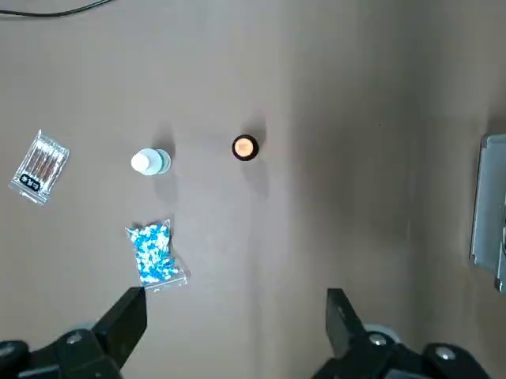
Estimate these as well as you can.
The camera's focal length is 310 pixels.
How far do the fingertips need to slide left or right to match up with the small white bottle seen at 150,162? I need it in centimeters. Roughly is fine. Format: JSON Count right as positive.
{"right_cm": -17}
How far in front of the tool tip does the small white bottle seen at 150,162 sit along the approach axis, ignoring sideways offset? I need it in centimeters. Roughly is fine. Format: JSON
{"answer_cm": 36}
